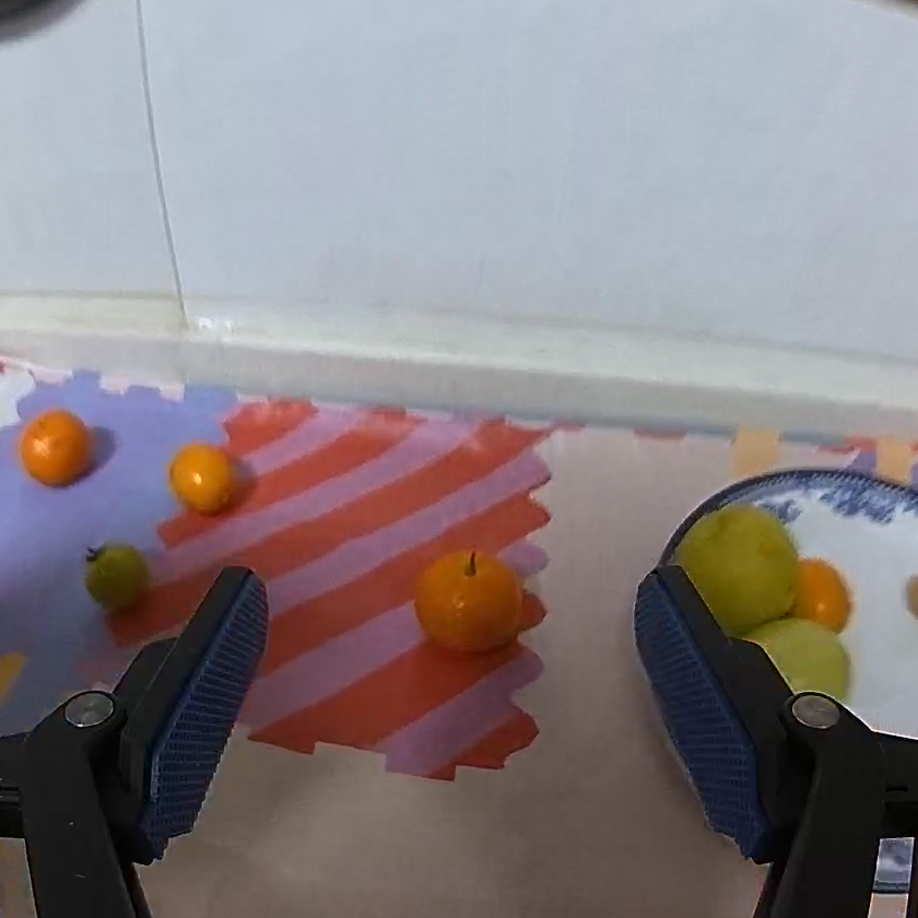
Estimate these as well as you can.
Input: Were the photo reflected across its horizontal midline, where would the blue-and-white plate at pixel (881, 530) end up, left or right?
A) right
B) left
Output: A
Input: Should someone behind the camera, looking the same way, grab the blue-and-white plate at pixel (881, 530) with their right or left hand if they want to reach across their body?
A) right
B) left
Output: B
